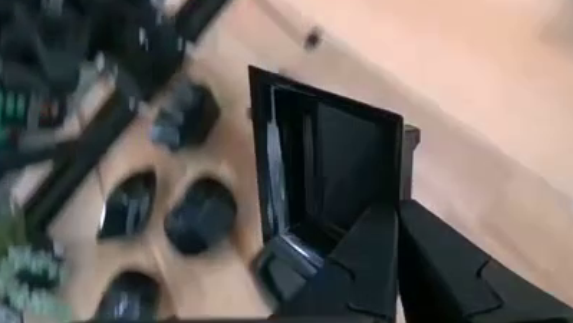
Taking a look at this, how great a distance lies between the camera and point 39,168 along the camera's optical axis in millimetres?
796

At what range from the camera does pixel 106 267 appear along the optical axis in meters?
0.609

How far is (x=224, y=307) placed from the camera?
0.454 m

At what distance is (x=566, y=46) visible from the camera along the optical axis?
176 millimetres

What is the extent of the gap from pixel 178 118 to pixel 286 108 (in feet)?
1.494

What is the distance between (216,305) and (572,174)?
1.219ft

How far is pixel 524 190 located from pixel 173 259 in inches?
14.68

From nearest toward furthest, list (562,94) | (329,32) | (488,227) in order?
(562,94) → (329,32) → (488,227)

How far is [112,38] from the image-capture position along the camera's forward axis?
25.55 inches

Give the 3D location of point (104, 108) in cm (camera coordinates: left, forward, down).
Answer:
(27.3, 74.9, -8.2)

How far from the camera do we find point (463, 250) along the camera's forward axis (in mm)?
74

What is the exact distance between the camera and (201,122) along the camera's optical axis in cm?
57.3

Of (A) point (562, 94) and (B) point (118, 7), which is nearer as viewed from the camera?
(A) point (562, 94)

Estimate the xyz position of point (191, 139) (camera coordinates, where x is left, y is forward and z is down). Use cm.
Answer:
(11.0, 57.4, -2.6)

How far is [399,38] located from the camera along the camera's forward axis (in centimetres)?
23.8

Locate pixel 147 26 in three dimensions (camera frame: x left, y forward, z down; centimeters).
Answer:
(19.1, 67.1, -18.9)

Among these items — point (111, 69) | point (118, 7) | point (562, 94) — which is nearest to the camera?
point (562, 94)

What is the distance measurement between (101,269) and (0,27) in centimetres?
30.0

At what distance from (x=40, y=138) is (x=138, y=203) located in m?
0.237

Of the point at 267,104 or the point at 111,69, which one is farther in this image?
the point at 111,69

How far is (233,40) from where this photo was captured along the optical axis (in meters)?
0.624

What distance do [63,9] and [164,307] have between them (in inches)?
12.11

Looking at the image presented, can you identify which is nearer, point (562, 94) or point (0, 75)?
point (562, 94)
